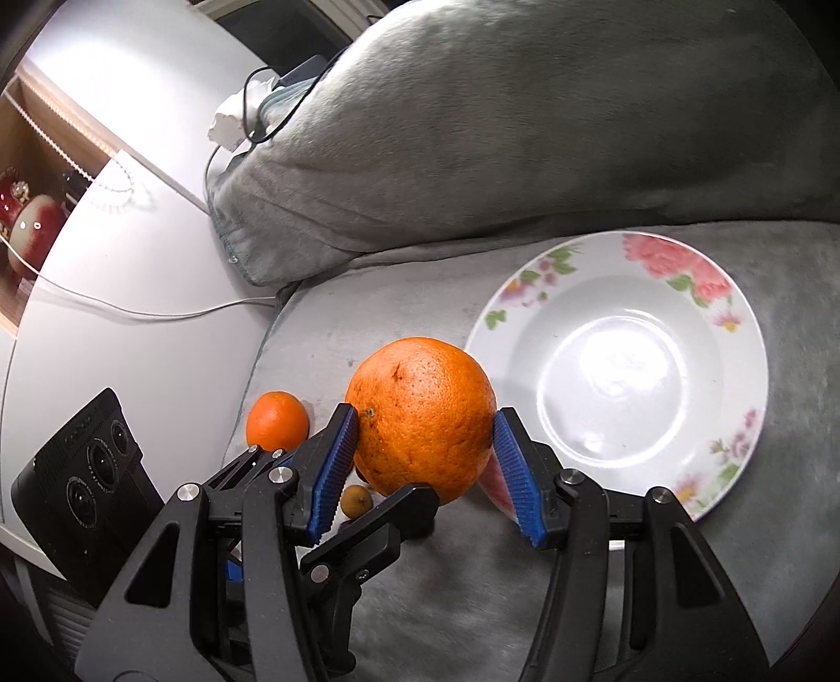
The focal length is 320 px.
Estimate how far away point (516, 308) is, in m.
0.20
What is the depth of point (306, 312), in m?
0.42
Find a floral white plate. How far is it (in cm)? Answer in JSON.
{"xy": [622, 347], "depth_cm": 16.3}
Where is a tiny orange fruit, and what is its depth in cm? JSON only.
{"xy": [278, 420], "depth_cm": 27.6}
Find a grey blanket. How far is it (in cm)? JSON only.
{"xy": [468, 126], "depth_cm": 16.6}
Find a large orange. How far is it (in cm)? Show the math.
Pixel: (424, 401)
Edge pixels: (356, 408), (491, 430)
Apparent size = √((491 − 356)² + (430 − 408)²) = 137 px
Real size ≈ 5.2 cm
Depth = focal length × real size / apparent size = 320 × 5.2 / 137 = 12.1 cm
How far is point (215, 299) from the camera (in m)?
0.41
